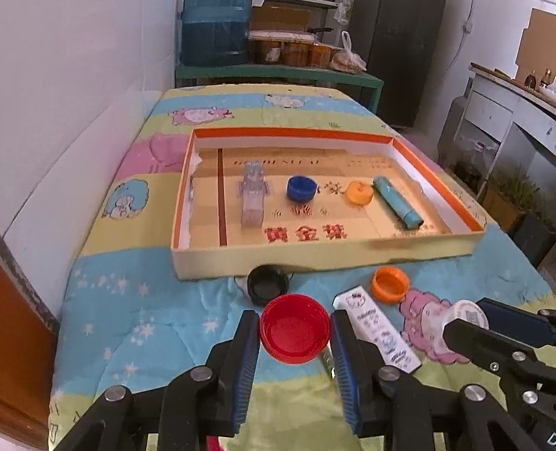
**Which is nearer to the camera, would you say: the point at 150,367 or the point at 505,231?**
point at 150,367

**Which is nearer to the camera, would you say: the point at 404,124 or the point at 530,146?**
point at 530,146

**Which is nearer to the camera, would you say: the point at 535,170 or the point at 213,14?**
point at 213,14

**what is distance of the point at 205,72 to the camera
[centimetres] Just the number.**
90.3

**Find the distance between the point at 505,231 and the point at 150,367. [centimetres] Just the number.**
147.1

**Tell me the distance between the point at 535,170 and the point at 530,146. [centimetres] Just the number.**
14.2

